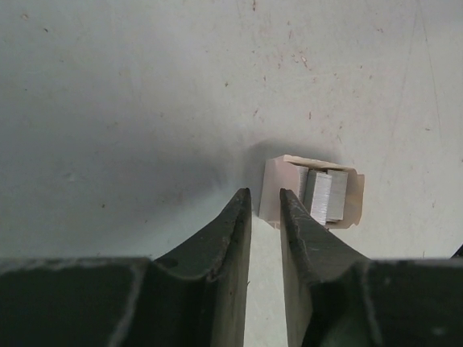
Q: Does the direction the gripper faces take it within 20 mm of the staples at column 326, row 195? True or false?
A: false
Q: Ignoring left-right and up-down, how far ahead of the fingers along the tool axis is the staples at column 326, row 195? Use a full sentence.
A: Along the tool axis, the staples at column 326, row 195 sit beyond the tool tip by 16 mm.
